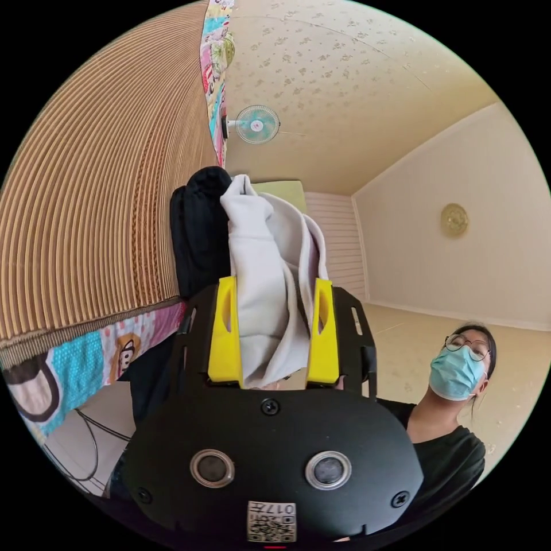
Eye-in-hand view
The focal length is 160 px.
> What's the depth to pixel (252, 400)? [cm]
4.8 cm, roughly.
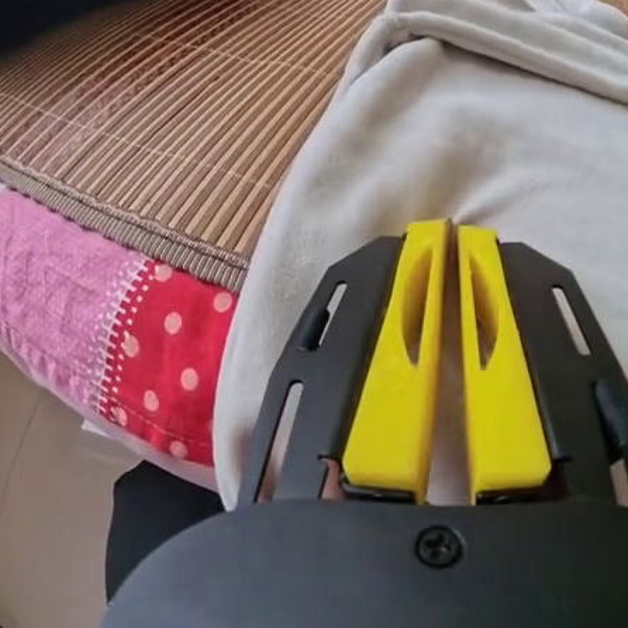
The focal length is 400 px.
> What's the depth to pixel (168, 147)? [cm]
23.6 cm, roughly.
